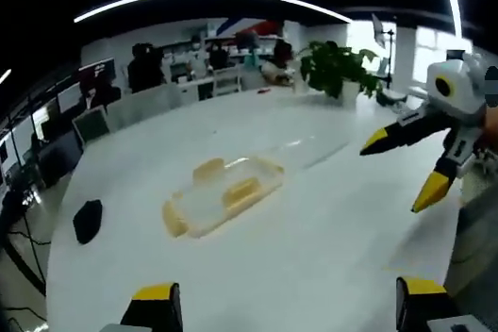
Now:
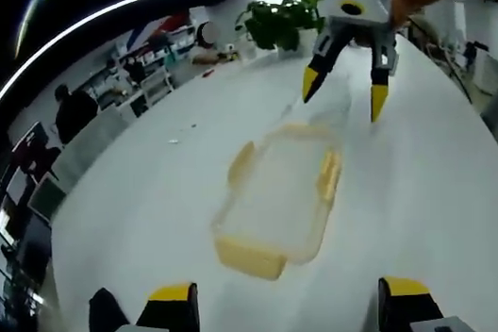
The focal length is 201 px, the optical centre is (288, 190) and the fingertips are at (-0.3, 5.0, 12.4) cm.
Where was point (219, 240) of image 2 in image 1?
[166, 205]
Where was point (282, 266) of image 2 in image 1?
[182, 232]
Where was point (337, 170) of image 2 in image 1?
[253, 198]
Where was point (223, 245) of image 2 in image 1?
[166, 207]
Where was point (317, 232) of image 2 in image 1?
[212, 226]
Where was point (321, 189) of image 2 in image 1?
[226, 202]
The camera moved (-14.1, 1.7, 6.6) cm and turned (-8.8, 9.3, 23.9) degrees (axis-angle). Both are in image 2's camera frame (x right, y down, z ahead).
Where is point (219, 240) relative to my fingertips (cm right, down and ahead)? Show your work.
Match in image 1: (166, 205)
Lens distortion: too large to triangulate
Depth by eye ≈ 16.7 cm
Right of the camera ≈ -6.1 cm
Down from the camera ≈ 4.5 cm
From the fingertips = (right, down, depth) − fingertips = (-6.1, 4.5, 16.7) − (-0.3, 5.0, 12.4) = (-5.8, -0.5, 4.3) cm
Between the fingers? no
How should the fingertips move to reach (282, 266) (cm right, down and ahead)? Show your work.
Match in image 1: (182, 232)
Lens distortion: too large to triangulate
Depth by eye ≈ 15.3 cm
Right of the camera ≈ -0.4 cm
Down from the camera ≈ 6.1 cm
From the fingertips = (right, down, depth) − fingertips = (-0.4, 6.1, 15.3) − (-0.3, 5.0, 12.4) = (-0.1, 1.1, 2.9) cm
Between the fingers? no
